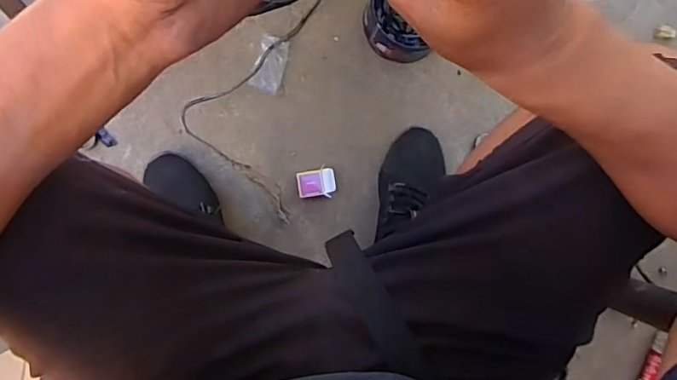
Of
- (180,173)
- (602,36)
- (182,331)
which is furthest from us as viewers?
(180,173)

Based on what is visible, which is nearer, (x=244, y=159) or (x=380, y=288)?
(x=380, y=288)

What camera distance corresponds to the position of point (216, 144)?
759 mm

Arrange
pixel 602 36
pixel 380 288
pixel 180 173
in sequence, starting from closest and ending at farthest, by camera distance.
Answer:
pixel 602 36 → pixel 380 288 → pixel 180 173

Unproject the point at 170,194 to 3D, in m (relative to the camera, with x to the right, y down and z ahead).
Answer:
(-0.236, 0.007, 0.700)

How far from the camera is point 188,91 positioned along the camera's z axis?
29.63 inches

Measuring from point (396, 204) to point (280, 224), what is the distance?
0.183 meters

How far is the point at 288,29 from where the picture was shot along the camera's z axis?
761mm

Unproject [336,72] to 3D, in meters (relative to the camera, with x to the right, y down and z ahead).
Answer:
(-0.003, -0.182, 0.774)

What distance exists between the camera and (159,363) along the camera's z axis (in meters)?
0.391

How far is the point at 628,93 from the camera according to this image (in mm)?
280

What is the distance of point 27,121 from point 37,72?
0.023 metres

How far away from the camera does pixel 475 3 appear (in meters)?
0.213

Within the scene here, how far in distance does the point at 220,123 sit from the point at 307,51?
173mm

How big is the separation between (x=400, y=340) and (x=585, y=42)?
28.2cm

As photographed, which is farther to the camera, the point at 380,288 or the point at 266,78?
the point at 266,78

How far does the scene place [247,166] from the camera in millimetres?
732

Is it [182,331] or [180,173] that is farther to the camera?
[180,173]

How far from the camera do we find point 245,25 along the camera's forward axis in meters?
0.755

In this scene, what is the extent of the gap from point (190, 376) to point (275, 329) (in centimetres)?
7.8

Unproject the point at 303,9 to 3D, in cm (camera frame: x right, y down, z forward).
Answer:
(-5.3, -27.6, 76.5)

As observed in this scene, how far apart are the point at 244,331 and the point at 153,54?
0.262 m

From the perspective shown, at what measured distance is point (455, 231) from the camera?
1.467ft
